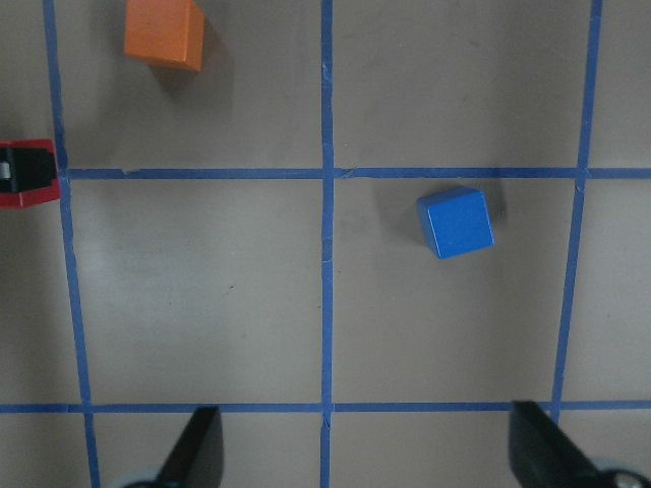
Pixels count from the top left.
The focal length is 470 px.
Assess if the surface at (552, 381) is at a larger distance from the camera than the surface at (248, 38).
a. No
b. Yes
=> b. Yes
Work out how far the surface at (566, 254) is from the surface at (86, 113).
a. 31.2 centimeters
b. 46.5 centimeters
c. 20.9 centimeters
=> b. 46.5 centimeters
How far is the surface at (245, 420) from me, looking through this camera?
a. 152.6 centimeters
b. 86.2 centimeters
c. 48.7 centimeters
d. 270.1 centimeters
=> c. 48.7 centimeters
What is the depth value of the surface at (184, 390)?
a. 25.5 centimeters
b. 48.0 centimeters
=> b. 48.0 centimeters
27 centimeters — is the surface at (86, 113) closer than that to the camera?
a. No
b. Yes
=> a. No
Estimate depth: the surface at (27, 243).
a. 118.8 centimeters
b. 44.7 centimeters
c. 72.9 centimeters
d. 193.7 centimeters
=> b. 44.7 centimeters
